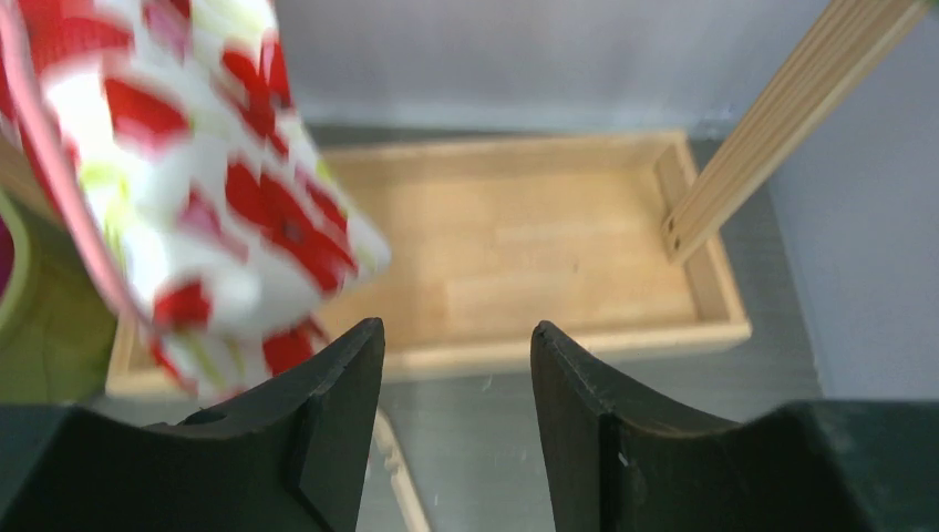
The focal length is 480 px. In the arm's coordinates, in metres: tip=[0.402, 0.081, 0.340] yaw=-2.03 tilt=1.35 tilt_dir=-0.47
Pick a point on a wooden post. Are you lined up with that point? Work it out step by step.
Wooden post: pixel (858, 28)
Going straight down, the gripper lands at: (456, 454)
Offset right in the image ≈ 0.230 m
Offset up in the image ≈ 0.194 m
Image right, in the arm's axes = (cos(yaw), sin(yaw)) = (cos(-2.03), sin(-2.03)) = (-0.443, -0.896)
Image up, in the arm's axes = (-sin(yaw), cos(yaw)) = (0.896, -0.443)
Move = offset right × image right + offset up × image up = 0.230 × (-0.443, -0.896) + 0.194 × (0.896, -0.443) = (0.072, -0.292) m
Goal = tip + move = (0.402, 0.081) + (0.072, -0.292) = (0.474, -0.211) m
Length of the move = √(0.072² + (-0.292)²) = 0.301 m
Lined up (within 0.02 m)? 0.301 ≥ 0.02, so no
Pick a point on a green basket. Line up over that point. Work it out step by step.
Green basket: pixel (57, 318)
Going straight down, the gripper lands at: (456, 454)
Offset right in the image ≈ -0.299 m
Offset up in the image ≈ 0.082 m
Image right, in the arm's axes = (cos(yaw), sin(yaw)) = (cos(-2.03), sin(-2.03)) = (-0.443, -0.896)
Image up, in the arm's axes = (-sin(yaw), cos(yaw)) = (0.896, -0.443)
Move = offset right × image right + offset up × image up = -0.299 × (-0.443, -0.896) + 0.082 × (0.896, -0.443) = (0.206, 0.232) m
Goal = tip + move = (0.402, 0.081) + (0.206, 0.232) = (0.608, 0.313) m
Length of the move = √(0.206² + 0.232²) = 0.310 m
Lined up before the move (within 0.02 m)? 0.310 ≥ 0.02, so no
